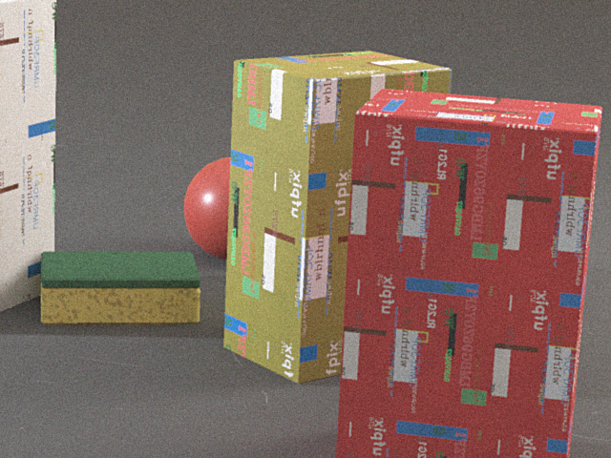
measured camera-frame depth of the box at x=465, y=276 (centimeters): 67.6
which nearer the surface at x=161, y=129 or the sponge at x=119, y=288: sponge at x=119, y=288
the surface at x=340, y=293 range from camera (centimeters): 82.5
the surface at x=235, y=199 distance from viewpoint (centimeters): 84.6
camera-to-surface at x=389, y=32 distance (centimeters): 213.0
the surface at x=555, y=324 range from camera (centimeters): 67.3
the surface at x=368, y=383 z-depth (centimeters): 69.6
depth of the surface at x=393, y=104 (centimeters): 69.1
